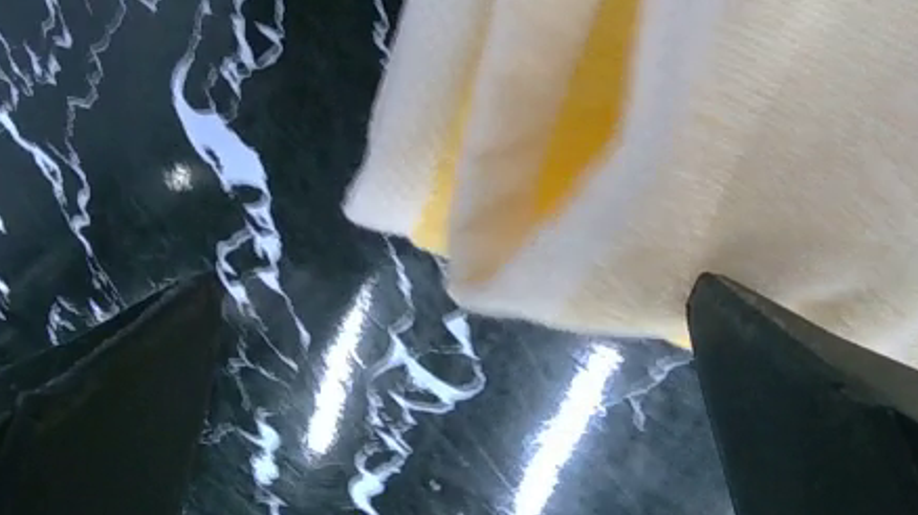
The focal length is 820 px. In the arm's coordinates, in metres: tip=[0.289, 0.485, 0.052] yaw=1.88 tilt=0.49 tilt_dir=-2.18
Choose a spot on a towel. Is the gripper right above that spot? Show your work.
Towel: pixel (763, 7)
Spot straight below the gripper: (461, 281)
Gap right in the image: about 0.045 m
Gap up in the image: about 0.054 m
Image right, in the arm's axes = (cos(yaw), sin(yaw)) = (cos(1.88), sin(1.88)) = (-0.304, 0.953)
Image up, in the arm's axes = (-sin(yaw), cos(yaw)) = (-0.953, -0.304)
Move = gap right * image right + gap up * image up = 0.045 * (-0.304, 0.953) + 0.054 * (-0.953, -0.304) = (-0.065, 0.026) m
Goal = tip + move = (0.289, 0.485) + (-0.065, 0.026) = (0.224, 0.511) m
Distance to move = sqrt((-0.065)^2 + 0.026^2) = 0.070 m
Lined up (within 0.02 m)? 0.070 >= 0.02, so no
